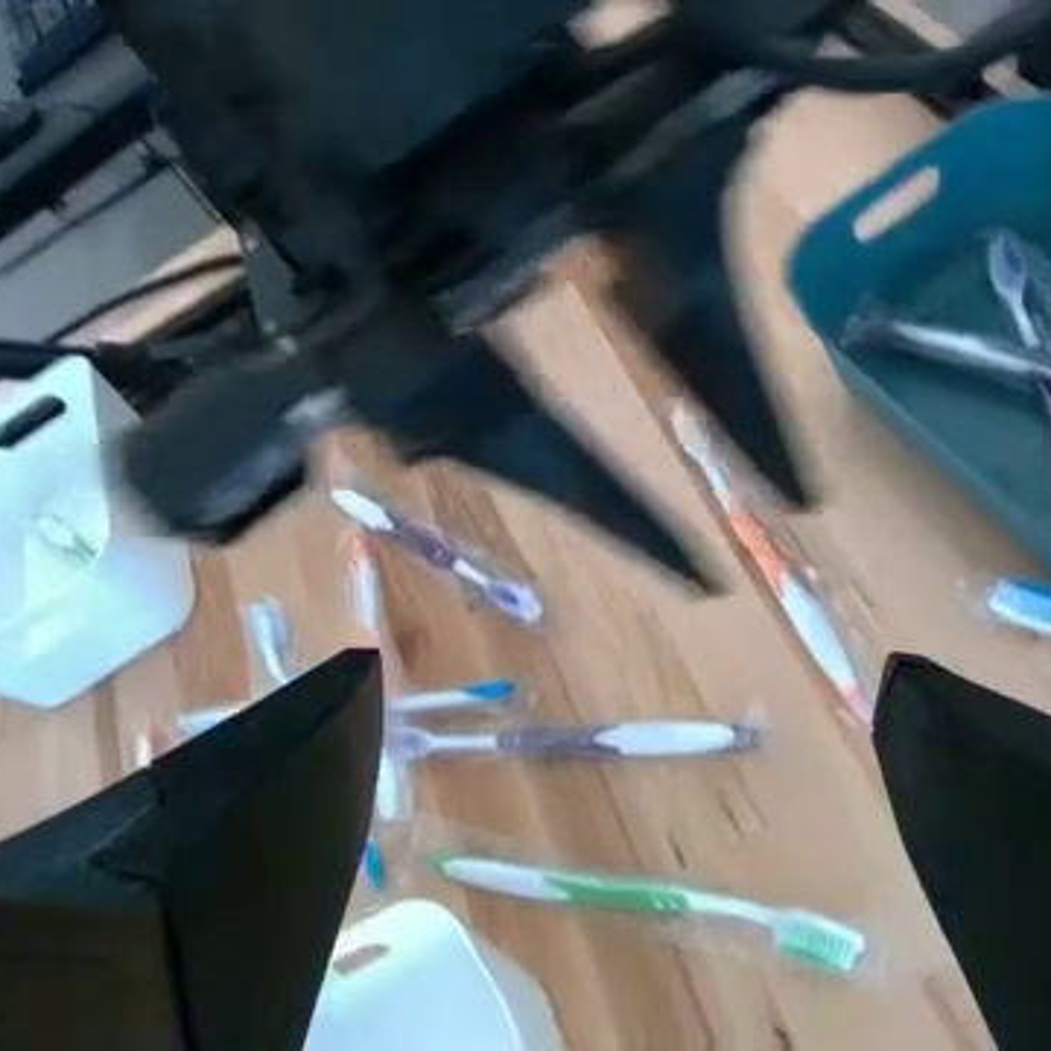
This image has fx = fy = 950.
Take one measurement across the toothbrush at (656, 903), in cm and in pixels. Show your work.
Real size ~ 17.4 cm
Edges: (452, 855), (861, 951)
Size in pixels = sqrt((861 - 452)**2 + (951 - 855)**2) = 420 px
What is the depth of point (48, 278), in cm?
275.4
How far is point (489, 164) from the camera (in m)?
0.179
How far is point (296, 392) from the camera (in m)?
0.177
